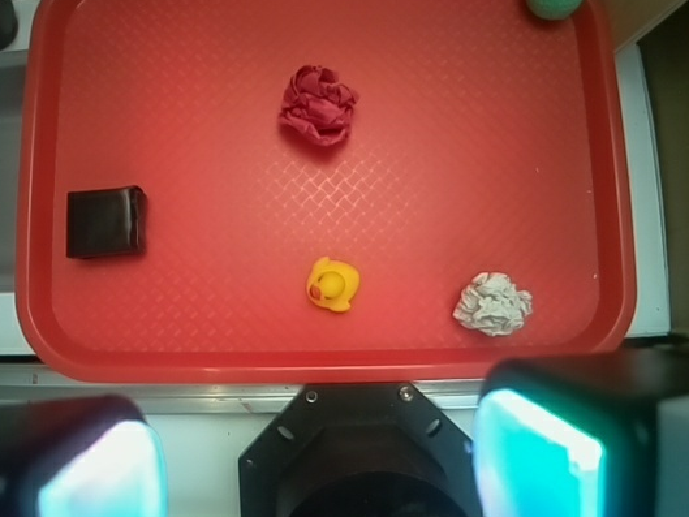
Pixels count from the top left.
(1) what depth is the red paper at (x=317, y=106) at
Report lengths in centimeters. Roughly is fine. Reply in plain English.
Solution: Seen from the camera, the red paper at (x=317, y=106) lies at a depth of 28 cm.
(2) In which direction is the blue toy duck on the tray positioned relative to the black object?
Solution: The toy duck is yellow rather than blue, and it lies to the right of and slightly below the black object.
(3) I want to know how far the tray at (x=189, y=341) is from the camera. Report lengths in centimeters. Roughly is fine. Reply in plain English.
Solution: The distance between the lens and the tray at (x=189, y=341) is 28 cm.
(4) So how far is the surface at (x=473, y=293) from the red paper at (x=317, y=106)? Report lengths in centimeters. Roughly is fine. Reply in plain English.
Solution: Taking depth into account, the surface at (x=473, y=293) and the red paper at (x=317, y=106) are 16 cm apart.
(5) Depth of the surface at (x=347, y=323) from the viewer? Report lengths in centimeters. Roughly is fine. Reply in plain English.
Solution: Along the camera's viewing axis, the surface at (x=347, y=323) is 29 cm out.
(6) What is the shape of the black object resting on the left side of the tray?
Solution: The black object is a rectangular block.
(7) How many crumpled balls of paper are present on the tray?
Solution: Two crumpled balls.
